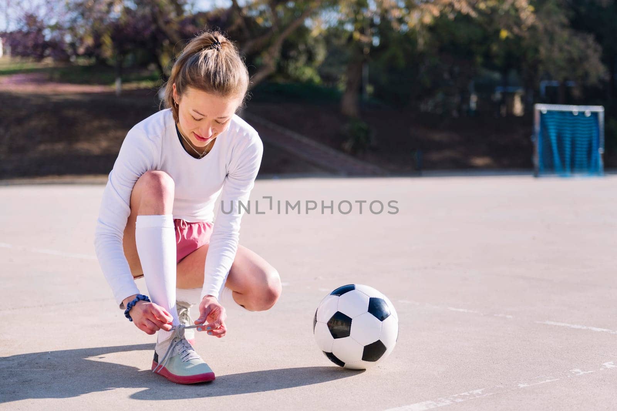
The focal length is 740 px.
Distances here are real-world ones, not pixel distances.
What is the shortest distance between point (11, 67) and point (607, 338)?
40.5 metres

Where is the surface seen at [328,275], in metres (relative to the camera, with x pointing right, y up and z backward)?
(0.17, -0.59, -6.30)

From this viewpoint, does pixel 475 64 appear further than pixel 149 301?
Yes

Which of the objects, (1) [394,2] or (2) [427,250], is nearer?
(2) [427,250]

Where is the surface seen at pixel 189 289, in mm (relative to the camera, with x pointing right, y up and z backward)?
(-622, -440, -3895)

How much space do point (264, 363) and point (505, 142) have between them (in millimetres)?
31351

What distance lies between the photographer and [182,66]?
11.0 feet

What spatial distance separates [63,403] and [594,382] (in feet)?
7.55

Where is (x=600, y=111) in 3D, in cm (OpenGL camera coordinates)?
(1004, 324, -2559)

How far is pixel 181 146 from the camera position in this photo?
11.8 feet

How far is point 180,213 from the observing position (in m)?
3.86

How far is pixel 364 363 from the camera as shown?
3.58 m

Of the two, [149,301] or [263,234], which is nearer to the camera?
[149,301]

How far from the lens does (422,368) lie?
3.63 m

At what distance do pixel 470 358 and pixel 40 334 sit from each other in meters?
2.43

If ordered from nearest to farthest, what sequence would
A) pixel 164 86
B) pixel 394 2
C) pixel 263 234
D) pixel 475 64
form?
pixel 164 86
pixel 263 234
pixel 394 2
pixel 475 64

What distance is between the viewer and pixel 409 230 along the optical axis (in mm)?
9477

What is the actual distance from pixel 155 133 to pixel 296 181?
18.0 meters

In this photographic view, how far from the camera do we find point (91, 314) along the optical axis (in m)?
4.88

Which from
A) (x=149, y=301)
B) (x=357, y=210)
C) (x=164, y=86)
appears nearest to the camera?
(x=149, y=301)

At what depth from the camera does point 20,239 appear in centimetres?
874

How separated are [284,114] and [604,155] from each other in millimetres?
14135

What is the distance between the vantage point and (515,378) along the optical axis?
3.43 m
